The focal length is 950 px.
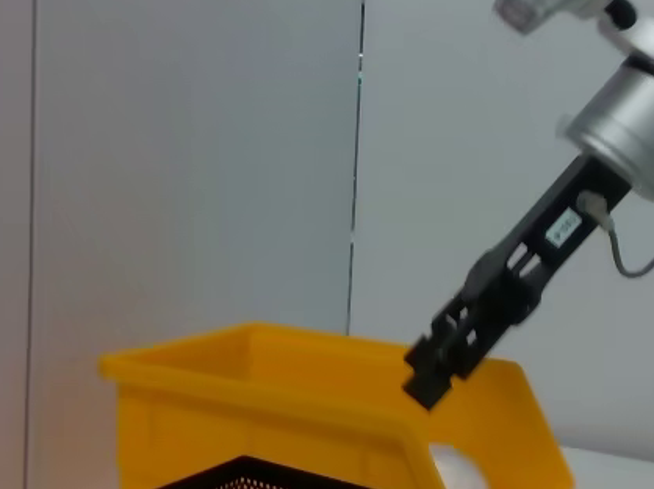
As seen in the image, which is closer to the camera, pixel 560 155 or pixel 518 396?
pixel 518 396

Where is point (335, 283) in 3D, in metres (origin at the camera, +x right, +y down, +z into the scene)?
(0.008, 0.036, 0.869)

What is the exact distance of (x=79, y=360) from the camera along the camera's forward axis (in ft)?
1.879

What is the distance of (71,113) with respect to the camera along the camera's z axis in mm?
552

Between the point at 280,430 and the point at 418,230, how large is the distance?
1.441 feet

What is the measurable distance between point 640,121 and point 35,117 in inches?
12.52

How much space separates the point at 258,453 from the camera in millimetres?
465

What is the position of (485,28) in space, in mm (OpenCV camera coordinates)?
(139, -189, 831)

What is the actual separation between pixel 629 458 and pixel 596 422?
46 mm

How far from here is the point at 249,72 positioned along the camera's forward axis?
0.715m

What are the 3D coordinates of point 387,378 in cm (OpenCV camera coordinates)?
(3.6, 8.0, 56.9)

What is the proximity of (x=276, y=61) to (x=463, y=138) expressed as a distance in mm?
196

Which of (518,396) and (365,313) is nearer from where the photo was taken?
(518,396)

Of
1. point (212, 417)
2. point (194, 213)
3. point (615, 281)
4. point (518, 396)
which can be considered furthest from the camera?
point (615, 281)

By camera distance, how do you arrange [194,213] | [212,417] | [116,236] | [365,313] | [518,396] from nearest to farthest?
[212,417]
[518,396]
[116,236]
[194,213]
[365,313]

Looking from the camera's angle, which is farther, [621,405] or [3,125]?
[621,405]

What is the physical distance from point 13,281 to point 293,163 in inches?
12.19

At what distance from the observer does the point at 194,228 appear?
2.183 feet

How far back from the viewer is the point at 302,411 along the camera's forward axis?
0.447m

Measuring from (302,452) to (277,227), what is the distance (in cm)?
33.6

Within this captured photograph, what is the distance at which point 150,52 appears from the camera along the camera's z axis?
0.610 metres

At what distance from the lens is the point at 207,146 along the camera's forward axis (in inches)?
26.44

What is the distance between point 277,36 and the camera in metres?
0.745
